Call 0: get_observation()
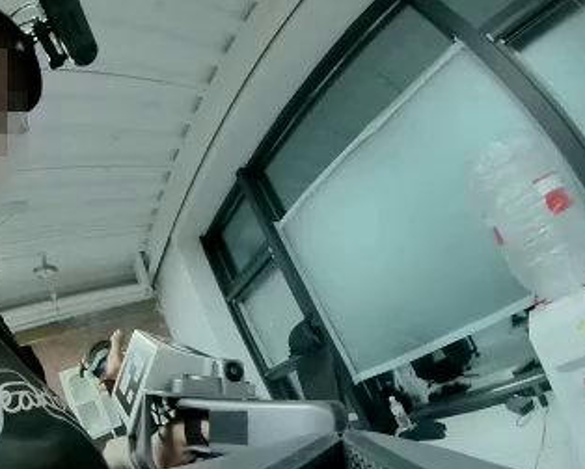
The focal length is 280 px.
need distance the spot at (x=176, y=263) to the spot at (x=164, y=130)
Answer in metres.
About 1.35 m.

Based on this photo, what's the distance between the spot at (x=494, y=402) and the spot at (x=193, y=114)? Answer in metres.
About 2.74 m.

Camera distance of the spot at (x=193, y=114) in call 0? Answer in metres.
About 2.15 m.

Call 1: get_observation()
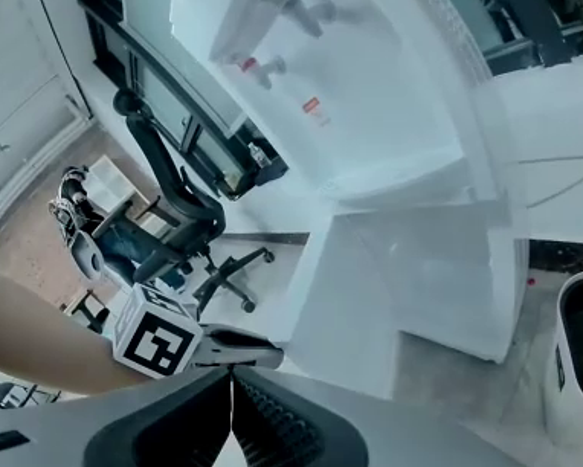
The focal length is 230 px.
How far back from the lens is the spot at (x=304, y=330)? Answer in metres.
About 0.30 m.

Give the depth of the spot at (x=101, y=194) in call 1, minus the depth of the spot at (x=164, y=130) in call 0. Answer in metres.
0.33 m.

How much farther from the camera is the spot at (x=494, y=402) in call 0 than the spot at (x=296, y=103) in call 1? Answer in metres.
0.65 m.

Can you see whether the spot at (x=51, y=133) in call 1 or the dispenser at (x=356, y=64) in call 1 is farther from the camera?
The spot at (x=51, y=133) in call 1.

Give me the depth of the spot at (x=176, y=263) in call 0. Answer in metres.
About 2.91 m.

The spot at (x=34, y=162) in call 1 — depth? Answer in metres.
About 1.88 m.

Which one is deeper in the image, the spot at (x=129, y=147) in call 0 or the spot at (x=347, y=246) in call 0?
The spot at (x=129, y=147) in call 0.

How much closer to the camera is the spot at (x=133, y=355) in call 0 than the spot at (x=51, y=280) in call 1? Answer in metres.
1.85 m.

